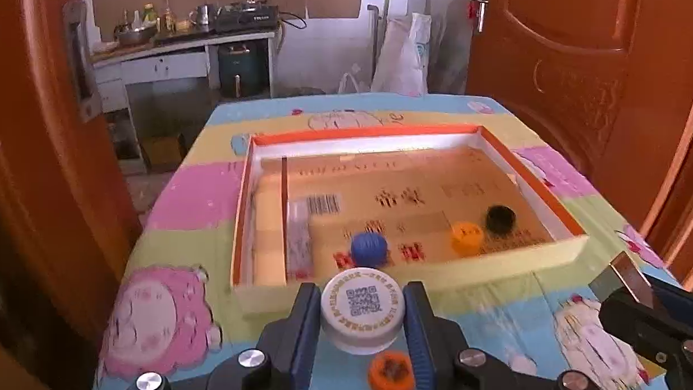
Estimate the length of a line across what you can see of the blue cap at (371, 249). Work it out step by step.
True span ≈ 2.9 cm
Opposite edges: (351, 248), (386, 250)
Span in the image = sqrt((386 - 351)^2 + (250 - 248)^2) = 35 px
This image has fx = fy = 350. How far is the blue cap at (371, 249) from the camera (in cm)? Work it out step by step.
Depth = focal length * true span / span in the image = 350 * 2.9 / 35 = 29.0 cm
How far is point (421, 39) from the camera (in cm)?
144.8
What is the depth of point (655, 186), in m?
0.477
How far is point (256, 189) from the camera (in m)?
0.346
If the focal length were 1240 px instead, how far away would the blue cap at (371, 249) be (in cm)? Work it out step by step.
Depth = focal length * true span / span in the image = 1240 * 2.9 / 35 = 102.7 cm
